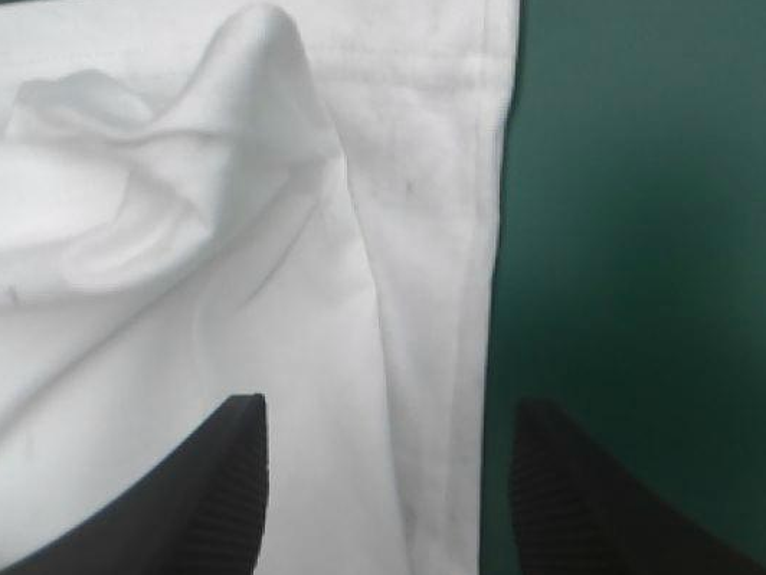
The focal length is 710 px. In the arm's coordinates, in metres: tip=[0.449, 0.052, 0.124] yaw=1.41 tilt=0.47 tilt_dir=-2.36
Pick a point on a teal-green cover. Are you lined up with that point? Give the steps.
Teal-green cover: pixel (671, 237)
Going straight down, the gripper lands at: (464, 383)
Error right in the picture ≈ 0.043 m
Error up in the picture ≈ 0.036 m
Picture right, in the arm's axes = (cos(yaw), sin(yaw)) = (cos(1.41), sin(1.41)) = (0.160, 0.987)
Picture up, in the arm's axes = (-sin(yaw), cos(yaw)) = (-0.987, 0.160)
Move = error right × picture right + error up × picture up = 0.043 × (0.160, 0.987) + 0.036 × (-0.987, 0.160) = (-0.029, 0.048) m
Goal = tip + move = (0.449, 0.052) + (-0.029, 0.048) = (0.420, 0.100) m
Length of the move = √((-0.029)² + 0.048²) = 0.056 m
Lined up (within 0.02 m)? 0.056 ≥ 0.02, so no
